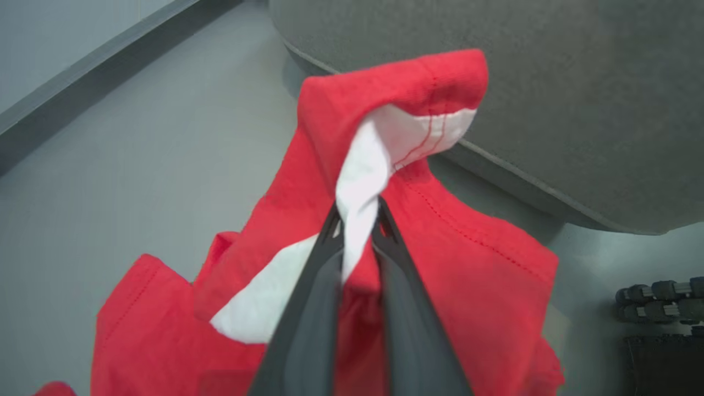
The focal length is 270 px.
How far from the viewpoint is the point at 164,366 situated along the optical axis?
6.61 inches

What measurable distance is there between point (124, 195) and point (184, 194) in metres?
0.088

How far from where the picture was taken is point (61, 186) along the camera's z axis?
0.377 metres

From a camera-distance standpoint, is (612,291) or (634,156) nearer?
(634,156)

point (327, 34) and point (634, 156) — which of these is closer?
point (634, 156)

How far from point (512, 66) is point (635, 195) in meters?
0.176

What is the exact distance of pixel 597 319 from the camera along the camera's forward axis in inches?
14.43

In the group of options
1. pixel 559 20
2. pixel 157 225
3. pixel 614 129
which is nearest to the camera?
pixel 559 20

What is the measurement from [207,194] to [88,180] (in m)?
0.185

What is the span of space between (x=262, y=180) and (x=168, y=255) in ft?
0.531

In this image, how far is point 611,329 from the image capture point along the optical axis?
1.186 feet

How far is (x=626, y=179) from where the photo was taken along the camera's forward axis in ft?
0.784

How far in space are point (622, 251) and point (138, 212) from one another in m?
0.748

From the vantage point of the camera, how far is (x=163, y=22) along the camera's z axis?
426 millimetres

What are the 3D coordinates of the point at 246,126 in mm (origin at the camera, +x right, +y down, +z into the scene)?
(-183, -104, 453)

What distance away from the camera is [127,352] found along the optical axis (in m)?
0.170

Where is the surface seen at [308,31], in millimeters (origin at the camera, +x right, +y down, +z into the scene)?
(-55, -190, 322)

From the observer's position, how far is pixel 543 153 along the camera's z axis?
26.8 centimetres

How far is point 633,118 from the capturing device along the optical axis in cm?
20.4

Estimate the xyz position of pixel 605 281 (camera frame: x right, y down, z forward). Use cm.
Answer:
(38.4, 14.4, 39.1)

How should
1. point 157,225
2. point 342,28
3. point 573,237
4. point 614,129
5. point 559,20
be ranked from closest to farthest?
point 559,20 → point 614,129 → point 342,28 → point 157,225 → point 573,237

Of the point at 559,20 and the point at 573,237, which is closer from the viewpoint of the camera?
the point at 559,20

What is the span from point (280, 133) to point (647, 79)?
17.05 inches
